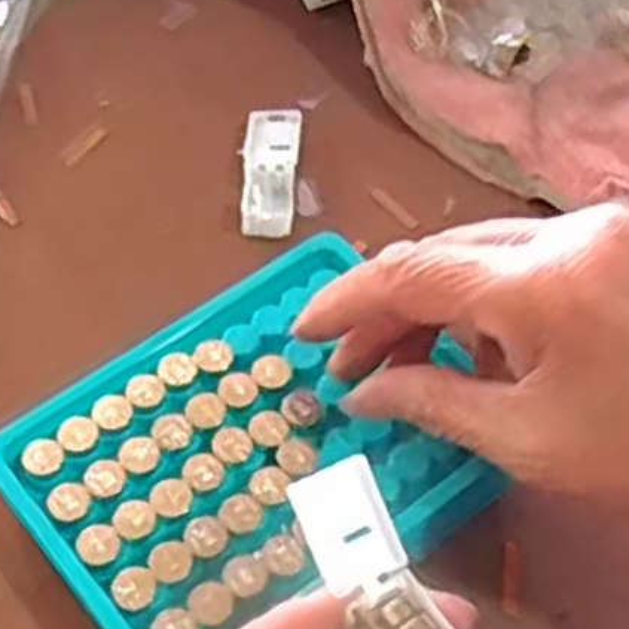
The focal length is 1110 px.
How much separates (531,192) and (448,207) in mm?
31

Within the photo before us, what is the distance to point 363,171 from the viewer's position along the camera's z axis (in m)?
0.416

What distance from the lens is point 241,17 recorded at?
47.0 cm

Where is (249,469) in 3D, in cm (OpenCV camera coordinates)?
(-1.8, 4.3, 30.7)

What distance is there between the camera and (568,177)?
402 mm

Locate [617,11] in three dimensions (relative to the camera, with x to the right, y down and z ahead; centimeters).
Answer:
(12.0, -12.0, 44.6)

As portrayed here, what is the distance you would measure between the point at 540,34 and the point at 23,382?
24.4 cm

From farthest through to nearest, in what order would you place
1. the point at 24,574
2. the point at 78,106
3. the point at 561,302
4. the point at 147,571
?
the point at 78,106 > the point at 24,574 > the point at 147,571 > the point at 561,302

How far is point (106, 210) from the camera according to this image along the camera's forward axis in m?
0.401

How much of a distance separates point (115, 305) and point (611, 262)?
18.1 centimetres

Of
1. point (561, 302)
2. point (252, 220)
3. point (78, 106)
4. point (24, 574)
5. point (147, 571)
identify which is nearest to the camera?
point (561, 302)

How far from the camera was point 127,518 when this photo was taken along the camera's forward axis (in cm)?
29.5

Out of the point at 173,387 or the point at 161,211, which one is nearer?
the point at 173,387

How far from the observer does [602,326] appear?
0.252m

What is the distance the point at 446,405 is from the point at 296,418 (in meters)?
0.049

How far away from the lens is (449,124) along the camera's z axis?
0.414 m

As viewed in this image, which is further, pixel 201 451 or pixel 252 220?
pixel 252 220

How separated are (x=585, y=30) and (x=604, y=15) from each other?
0.034ft

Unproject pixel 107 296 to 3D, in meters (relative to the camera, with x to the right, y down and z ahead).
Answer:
(-0.071, -0.006, 0.377)

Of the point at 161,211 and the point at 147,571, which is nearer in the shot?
the point at 147,571

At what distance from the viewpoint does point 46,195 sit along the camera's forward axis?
0.404 m

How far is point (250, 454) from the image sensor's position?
308 millimetres

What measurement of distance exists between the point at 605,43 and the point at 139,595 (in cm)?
28.8
